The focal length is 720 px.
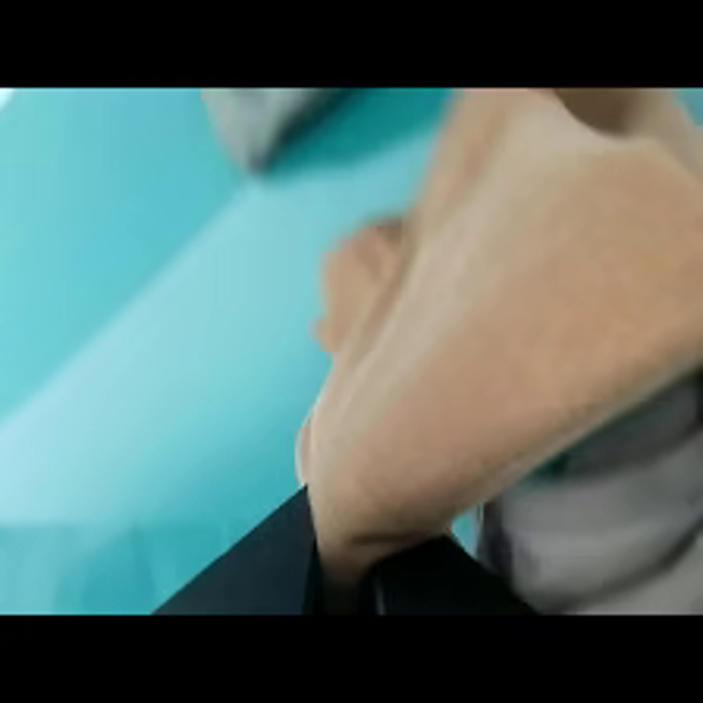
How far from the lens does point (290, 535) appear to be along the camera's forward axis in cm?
13.4

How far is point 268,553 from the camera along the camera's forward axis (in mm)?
124

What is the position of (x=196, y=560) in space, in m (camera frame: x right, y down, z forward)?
(-0.069, 0.108, 0.455)

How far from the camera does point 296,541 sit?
0.431 ft

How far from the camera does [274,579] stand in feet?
0.380

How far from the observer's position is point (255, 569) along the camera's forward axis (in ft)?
0.386

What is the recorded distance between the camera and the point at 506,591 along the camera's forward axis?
0.376 feet

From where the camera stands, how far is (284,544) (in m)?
0.129

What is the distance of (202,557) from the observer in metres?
0.452

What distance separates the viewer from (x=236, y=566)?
0.399 ft
